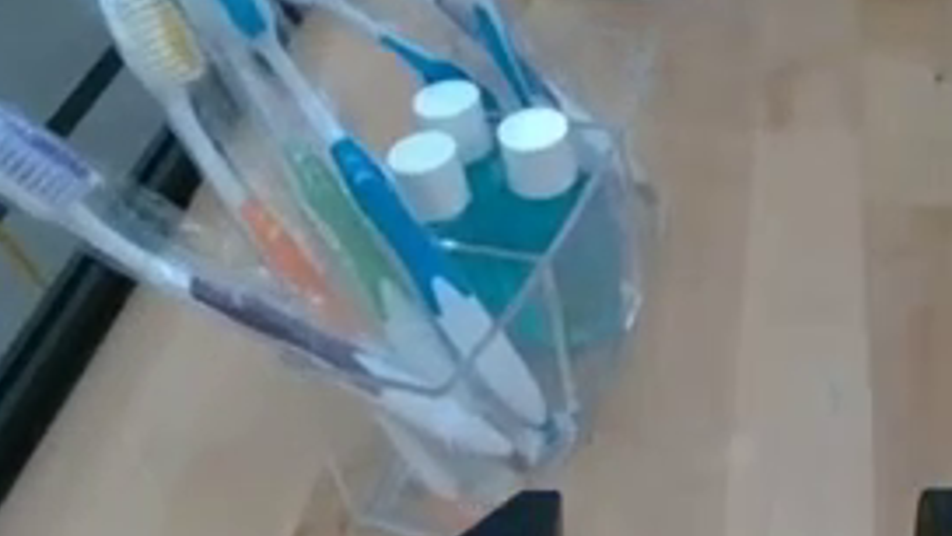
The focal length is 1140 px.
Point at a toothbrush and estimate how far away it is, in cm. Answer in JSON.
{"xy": [474, 338], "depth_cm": 34.1}
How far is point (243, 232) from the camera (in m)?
0.314
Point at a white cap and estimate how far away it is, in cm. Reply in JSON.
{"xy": [537, 127], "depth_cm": 35.6}
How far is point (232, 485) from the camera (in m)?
0.392
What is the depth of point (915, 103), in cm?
50.4
